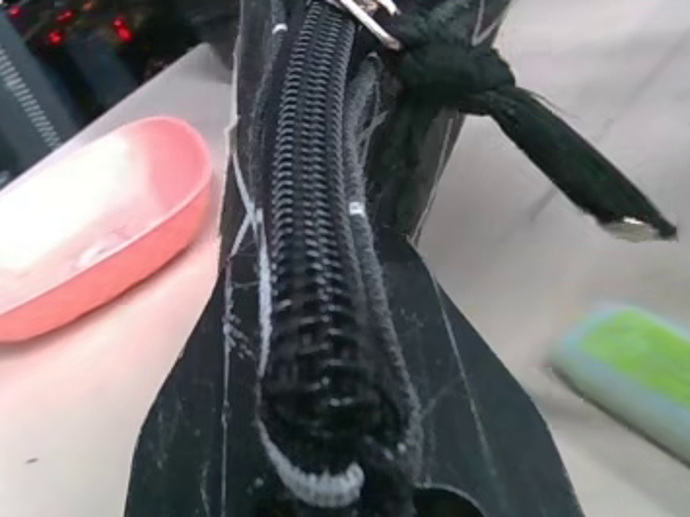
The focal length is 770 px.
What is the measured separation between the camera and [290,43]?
8.8 centimetres

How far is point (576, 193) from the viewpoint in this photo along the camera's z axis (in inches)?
4.04

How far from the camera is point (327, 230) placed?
0.219 feet

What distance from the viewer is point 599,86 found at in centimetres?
31.4

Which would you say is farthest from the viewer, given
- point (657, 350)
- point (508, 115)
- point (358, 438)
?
point (657, 350)

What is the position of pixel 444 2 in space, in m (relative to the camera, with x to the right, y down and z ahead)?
(0.014, -0.036, 0.109)

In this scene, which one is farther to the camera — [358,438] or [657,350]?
[657,350]

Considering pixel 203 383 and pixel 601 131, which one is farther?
pixel 601 131

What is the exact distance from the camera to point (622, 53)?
0.325 m

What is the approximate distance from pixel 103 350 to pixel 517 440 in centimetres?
26.4

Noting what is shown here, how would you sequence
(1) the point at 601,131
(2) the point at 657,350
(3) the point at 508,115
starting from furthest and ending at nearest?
1. (1) the point at 601,131
2. (2) the point at 657,350
3. (3) the point at 508,115

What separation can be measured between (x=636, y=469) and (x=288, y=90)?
0.132 m

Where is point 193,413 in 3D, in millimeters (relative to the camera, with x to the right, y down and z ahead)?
(-13, 13, 67)

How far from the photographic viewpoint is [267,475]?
6.1cm

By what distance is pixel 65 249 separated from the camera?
1.237ft

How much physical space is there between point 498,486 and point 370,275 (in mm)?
19

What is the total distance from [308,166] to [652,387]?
13.2 centimetres

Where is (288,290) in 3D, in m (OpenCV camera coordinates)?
(-0.005, 0.003, 0.063)

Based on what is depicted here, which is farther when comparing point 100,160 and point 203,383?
point 100,160

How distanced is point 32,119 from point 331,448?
2.496 ft

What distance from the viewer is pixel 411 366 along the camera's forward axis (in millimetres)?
71

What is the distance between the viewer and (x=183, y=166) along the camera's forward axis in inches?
14.66

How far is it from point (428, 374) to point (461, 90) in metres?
0.041
